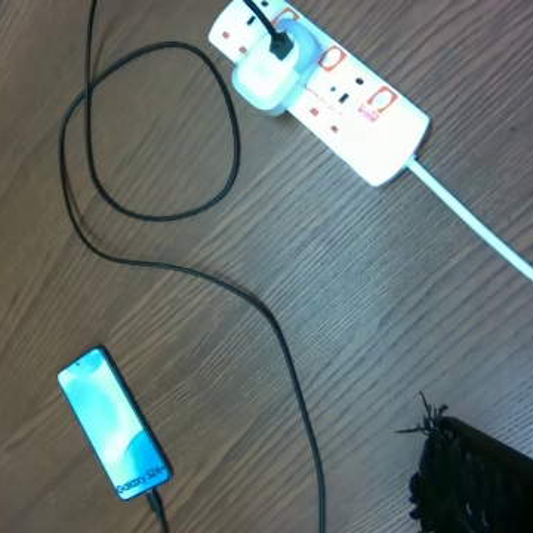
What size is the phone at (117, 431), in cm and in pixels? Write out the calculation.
Actual size ≈ 15.7 cm
Opposite edges: (78, 359), (149, 489)
Size in the image = √((149 − 78)² + (489 − 359)²) = 148 px
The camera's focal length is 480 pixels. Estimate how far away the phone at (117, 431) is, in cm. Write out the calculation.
Depth = focal length × actual size / size in the image = 480 × 15.7 / 148 = 50.9 cm
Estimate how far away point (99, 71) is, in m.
0.510
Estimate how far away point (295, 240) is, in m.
0.434
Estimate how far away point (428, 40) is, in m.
0.380
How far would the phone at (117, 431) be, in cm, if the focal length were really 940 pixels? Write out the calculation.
Depth = focal length × actual size / size in the image = 940 × 15.7 / 148 = 99.7 cm
